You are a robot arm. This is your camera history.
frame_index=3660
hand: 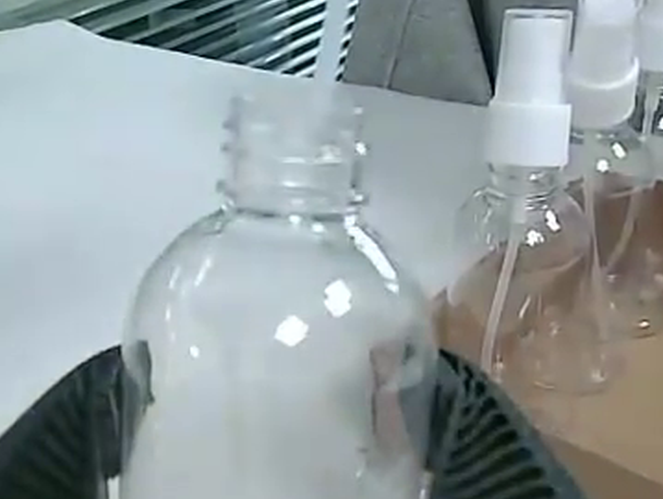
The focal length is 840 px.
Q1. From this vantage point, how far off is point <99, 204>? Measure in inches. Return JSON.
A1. {"answer_in": 19.4}

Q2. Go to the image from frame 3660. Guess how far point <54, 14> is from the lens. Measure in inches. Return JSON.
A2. {"answer_in": 34.6}

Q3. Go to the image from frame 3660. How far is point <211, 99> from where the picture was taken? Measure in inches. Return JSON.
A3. {"answer_in": 24.2}

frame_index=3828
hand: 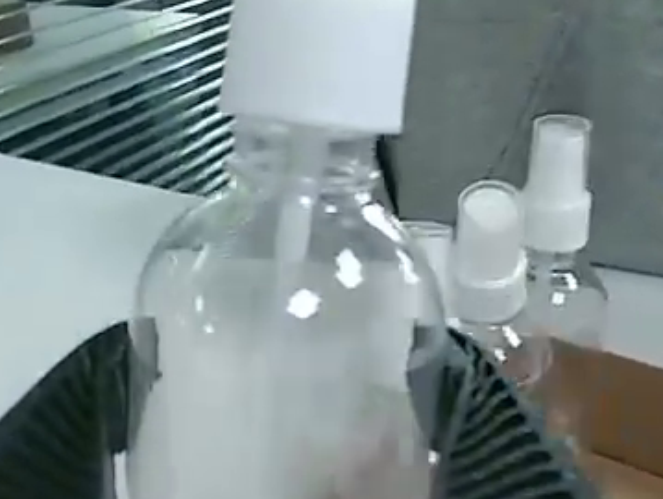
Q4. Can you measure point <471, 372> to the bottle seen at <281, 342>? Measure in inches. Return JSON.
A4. {"answer_in": 1.1}

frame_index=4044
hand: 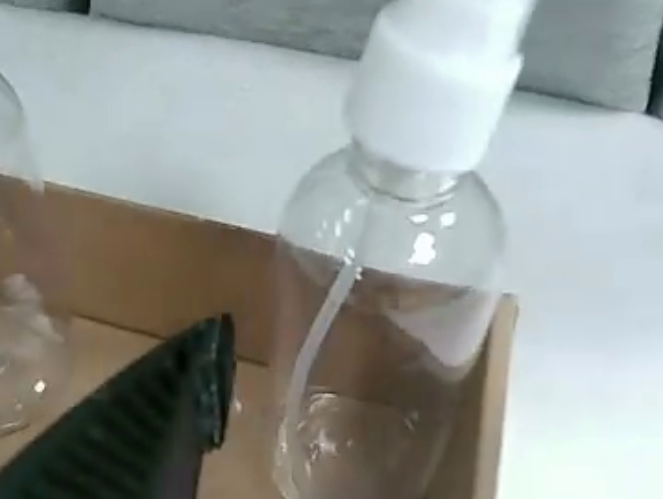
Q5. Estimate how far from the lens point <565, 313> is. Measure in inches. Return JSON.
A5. {"answer_in": 10.7}

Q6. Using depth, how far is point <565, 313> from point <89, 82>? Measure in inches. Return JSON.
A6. {"answer_in": 7.7}

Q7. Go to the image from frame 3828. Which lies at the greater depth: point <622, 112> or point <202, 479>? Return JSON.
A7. {"answer": "point <622, 112>"}

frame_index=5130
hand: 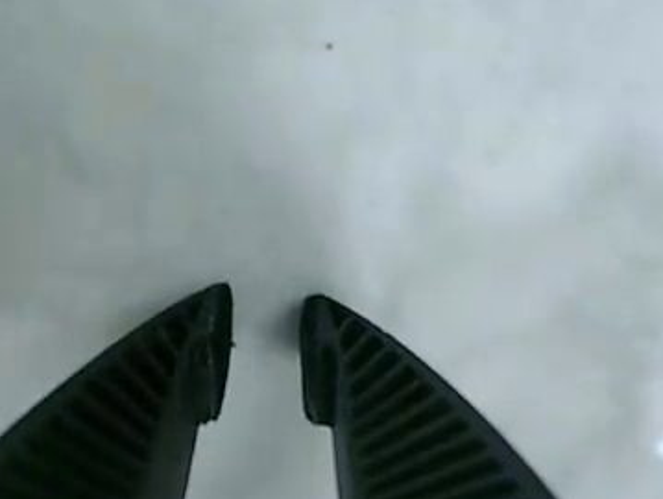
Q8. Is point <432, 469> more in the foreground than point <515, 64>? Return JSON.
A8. {"answer": true}

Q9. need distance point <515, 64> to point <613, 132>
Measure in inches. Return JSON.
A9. {"answer_in": 0.7}

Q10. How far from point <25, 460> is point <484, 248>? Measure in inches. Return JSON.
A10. {"answer_in": 2.9}

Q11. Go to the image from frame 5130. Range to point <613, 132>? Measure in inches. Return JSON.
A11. {"answer_in": 4.9}

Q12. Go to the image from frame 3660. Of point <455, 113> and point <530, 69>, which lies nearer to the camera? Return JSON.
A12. {"answer": "point <530, 69>"}

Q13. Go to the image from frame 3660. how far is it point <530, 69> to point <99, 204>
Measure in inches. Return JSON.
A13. {"answer_in": 13.0}

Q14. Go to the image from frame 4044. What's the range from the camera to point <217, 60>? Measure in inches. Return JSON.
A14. {"answer_in": 13.4}

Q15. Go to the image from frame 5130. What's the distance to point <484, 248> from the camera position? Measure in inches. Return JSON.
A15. {"answer_in": 5.1}

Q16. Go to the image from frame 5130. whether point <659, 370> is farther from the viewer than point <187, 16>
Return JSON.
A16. {"answer": true}

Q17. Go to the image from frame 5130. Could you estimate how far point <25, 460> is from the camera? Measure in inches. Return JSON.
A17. {"answer_in": 3.6}

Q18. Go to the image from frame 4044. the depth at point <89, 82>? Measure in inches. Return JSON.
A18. {"answer_in": 12.7}

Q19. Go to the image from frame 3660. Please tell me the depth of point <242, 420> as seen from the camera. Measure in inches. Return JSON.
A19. {"answer_in": 4.7}

